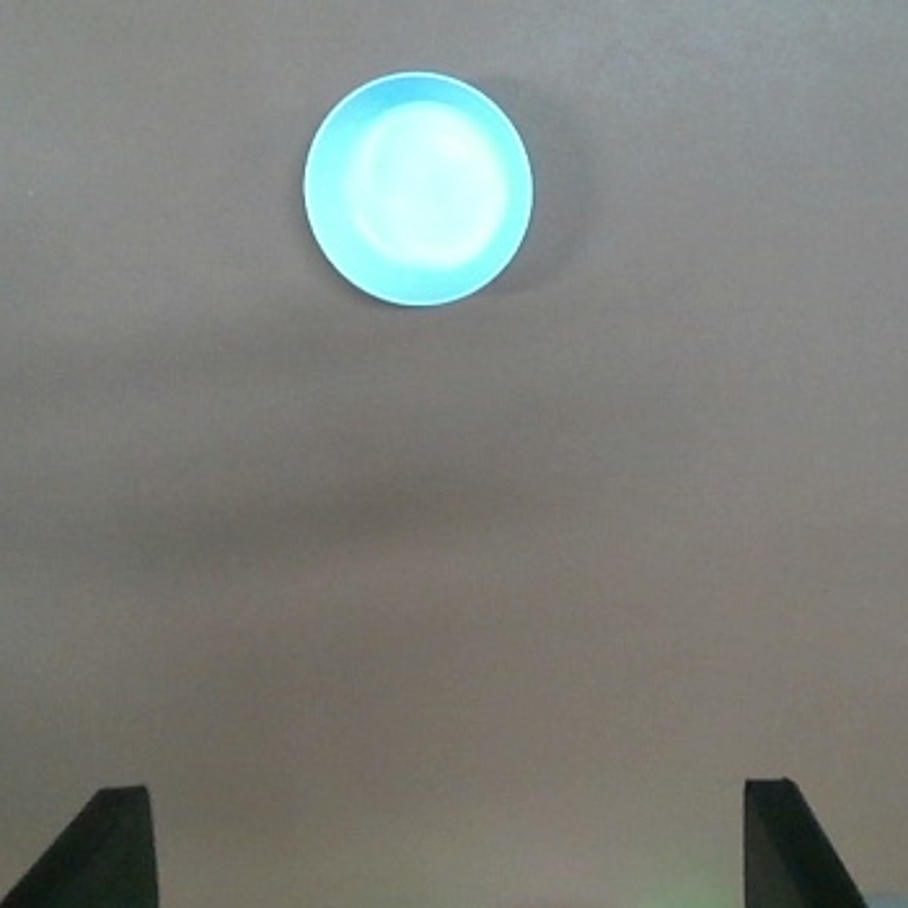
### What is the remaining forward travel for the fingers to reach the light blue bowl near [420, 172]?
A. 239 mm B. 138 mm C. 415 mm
C. 415 mm

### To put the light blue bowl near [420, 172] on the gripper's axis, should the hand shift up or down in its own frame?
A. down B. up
B. up

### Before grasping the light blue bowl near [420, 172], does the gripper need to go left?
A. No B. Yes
B. Yes

